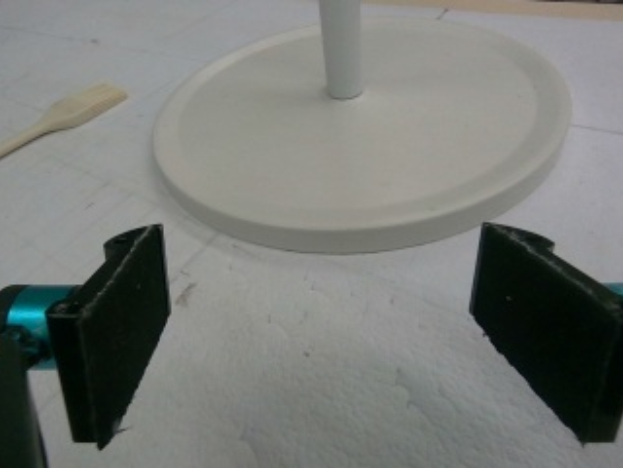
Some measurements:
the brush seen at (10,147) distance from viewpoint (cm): 24.1
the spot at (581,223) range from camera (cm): 16.8
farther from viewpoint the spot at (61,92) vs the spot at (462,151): spot at (61,92)
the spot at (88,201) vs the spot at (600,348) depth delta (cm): 12.9
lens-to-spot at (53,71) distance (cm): 32.7
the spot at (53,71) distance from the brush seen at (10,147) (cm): 12.1
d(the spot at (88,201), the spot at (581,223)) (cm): 21.2
